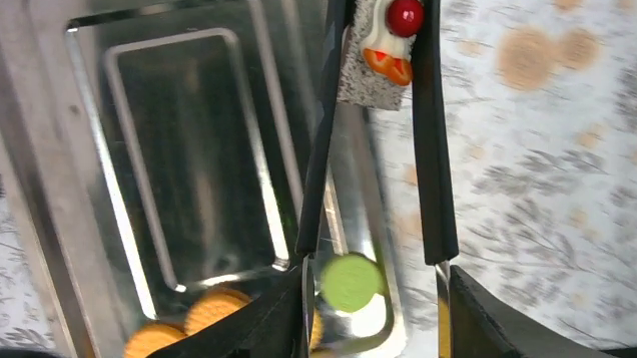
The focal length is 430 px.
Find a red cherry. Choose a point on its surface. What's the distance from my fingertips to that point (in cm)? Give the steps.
Where the fingertips would meet: pixel (378, 276), depth ~ 14.9 cm
Red cherry: pixel (404, 12), depth ~ 13.9 cm
Forward = object depth - fingertip depth = 13.9 - 14.9 = -1.0 cm
Right of the fingertips ~ 0.8 cm
Down from the fingertips ~ -8.6 cm
Total distance = sqrt(forward**2 + right**2 + down**2) = sqrt((-1.0)**2 + 0.8**2 + (-8.6)**2) = 8.7 cm
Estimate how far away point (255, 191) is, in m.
0.318
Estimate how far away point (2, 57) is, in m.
0.289
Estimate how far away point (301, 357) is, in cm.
12.1
